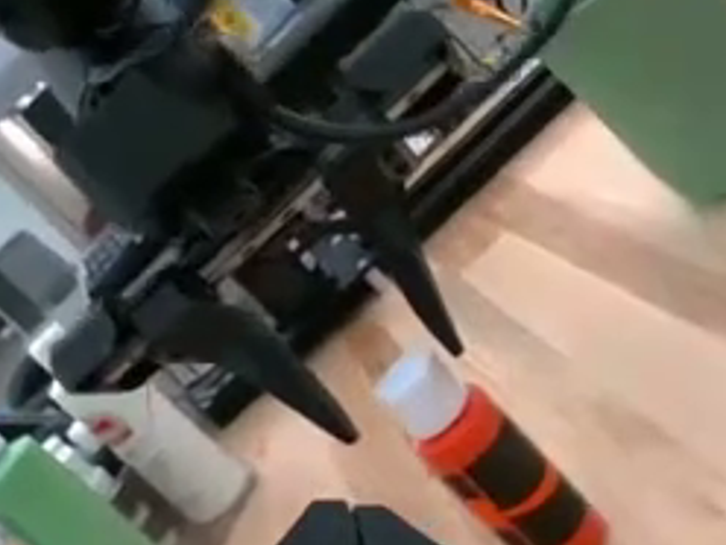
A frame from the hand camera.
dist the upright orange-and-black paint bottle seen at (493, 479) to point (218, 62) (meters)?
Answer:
Straight line: 0.17 m.
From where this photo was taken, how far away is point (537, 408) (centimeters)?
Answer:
46 cm or so.
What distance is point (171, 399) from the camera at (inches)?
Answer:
24 in from the camera.
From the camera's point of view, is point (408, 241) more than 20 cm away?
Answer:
yes
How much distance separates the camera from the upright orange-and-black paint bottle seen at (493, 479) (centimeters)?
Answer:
The upright orange-and-black paint bottle seen at (493, 479) sits about 34 cm away.
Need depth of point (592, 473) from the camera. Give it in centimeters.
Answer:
The depth is 39 cm.
